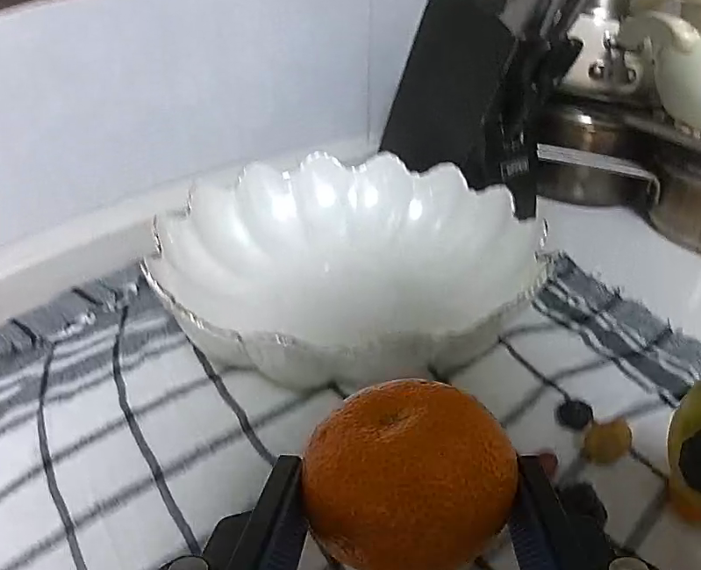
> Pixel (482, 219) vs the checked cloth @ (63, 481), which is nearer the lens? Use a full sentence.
In this photo, of pixel (482, 219) and the checked cloth @ (63, 481), the one closer to the camera is the checked cloth @ (63, 481).
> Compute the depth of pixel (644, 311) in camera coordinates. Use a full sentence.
The distance from the camera to pixel (644, 311) is 39.2 cm.
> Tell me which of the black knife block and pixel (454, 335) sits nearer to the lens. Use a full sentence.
Between the black knife block and pixel (454, 335), the one that comes first in depth is pixel (454, 335).
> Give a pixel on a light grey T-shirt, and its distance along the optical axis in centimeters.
No light grey T-shirt in view, so I can't say.
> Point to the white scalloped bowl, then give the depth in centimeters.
(344, 253), 46.8 cm
